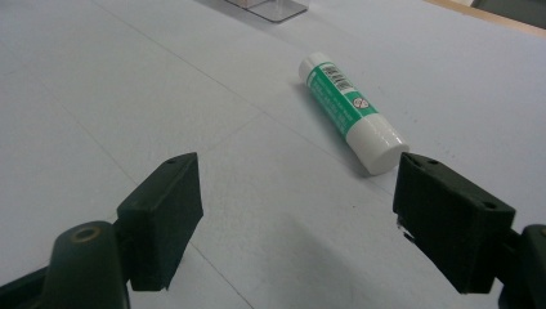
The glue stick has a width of 23 mm.
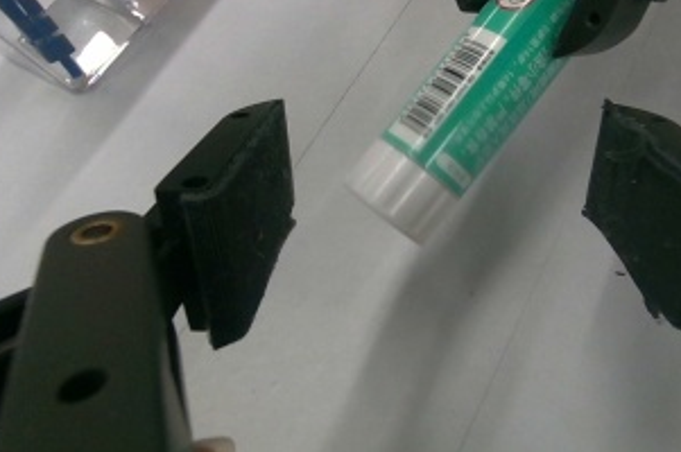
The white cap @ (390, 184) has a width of 14 mm.
